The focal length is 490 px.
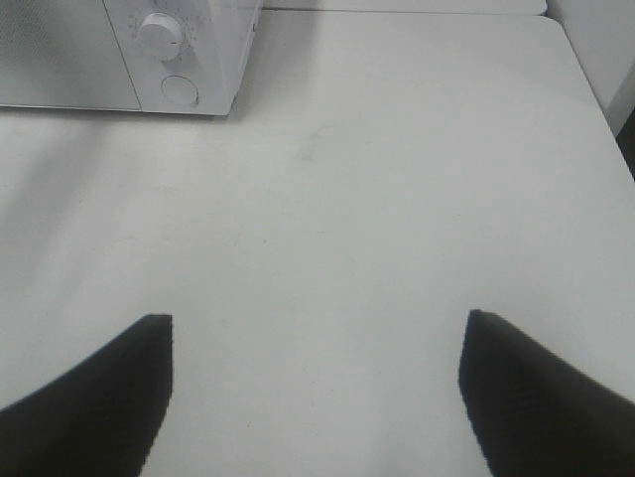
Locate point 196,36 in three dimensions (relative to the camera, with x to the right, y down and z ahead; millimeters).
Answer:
(-109, -165, 452)

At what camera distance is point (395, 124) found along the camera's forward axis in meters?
0.535

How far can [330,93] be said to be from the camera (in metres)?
0.569

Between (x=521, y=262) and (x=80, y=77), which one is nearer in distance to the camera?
(x=521, y=262)

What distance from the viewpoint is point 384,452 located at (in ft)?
1.068

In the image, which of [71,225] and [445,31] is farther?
[445,31]

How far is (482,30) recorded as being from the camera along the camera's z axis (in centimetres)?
65.2

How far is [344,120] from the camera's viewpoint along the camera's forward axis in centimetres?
53.9

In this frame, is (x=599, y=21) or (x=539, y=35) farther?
(x=539, y=35)

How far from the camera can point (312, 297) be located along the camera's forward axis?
399mm

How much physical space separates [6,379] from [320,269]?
24.5cm

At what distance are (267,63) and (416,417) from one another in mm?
441

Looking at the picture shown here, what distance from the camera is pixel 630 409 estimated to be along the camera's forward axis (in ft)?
0.252

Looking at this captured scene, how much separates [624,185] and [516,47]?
24.1cm

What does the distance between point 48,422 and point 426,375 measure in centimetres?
32.0

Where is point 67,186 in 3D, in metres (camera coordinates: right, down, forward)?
(-0.239, -0.031, 0.480)

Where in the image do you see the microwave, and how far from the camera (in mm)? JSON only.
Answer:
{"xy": [213, 41], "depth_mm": 455}

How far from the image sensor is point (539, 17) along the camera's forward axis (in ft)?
2.208
